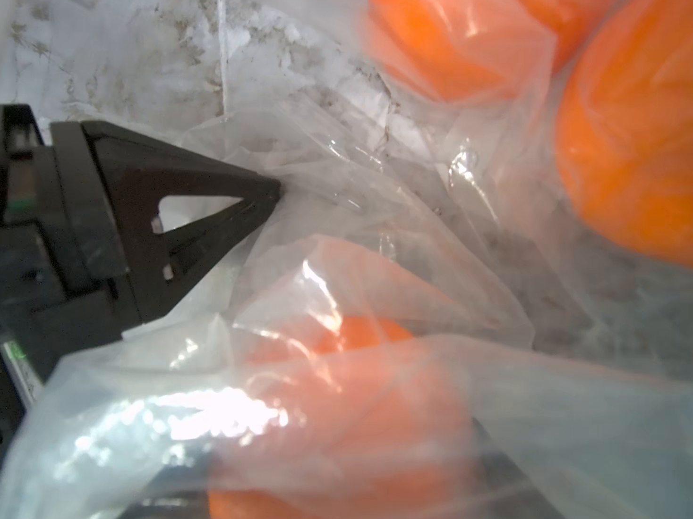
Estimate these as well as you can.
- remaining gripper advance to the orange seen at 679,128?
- 0.006 meters
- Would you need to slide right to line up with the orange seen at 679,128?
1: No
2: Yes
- 2
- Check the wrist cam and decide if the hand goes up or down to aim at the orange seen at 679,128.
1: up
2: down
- 1
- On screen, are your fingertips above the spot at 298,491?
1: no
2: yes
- 2
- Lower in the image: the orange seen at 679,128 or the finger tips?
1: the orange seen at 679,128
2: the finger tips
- 2
